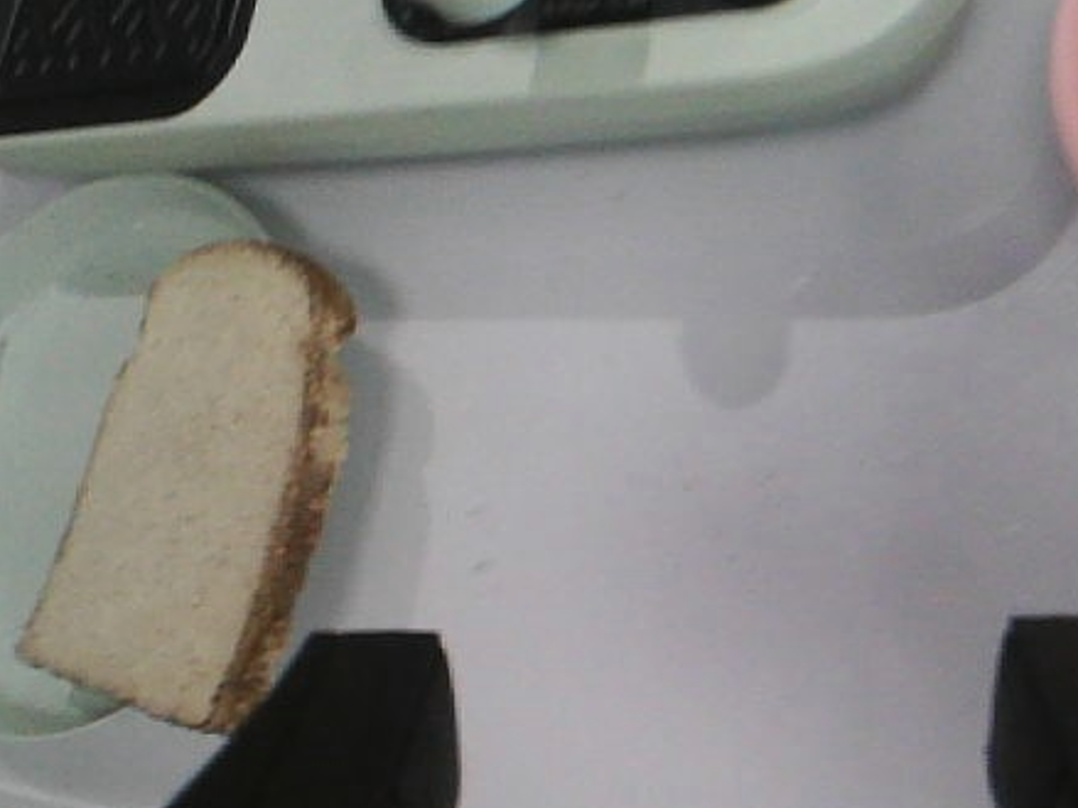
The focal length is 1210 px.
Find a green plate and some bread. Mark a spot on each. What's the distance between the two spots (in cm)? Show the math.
Green plate: pixel (28, 345), depth ≈ 43.9 cm
Bread: pixel (165, 610), depth ≈ 33.4 cm
Gap across the image ≈ 12.2 cm
Depth gap = 43.9 - 33.4 = 10.5 cm
Total distance = √(gap across the image² + depth gap²) = √(12.2² + 10.5²) = 16.1 cm
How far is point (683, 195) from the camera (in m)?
0.35
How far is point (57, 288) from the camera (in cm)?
43.6
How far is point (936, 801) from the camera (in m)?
0.28
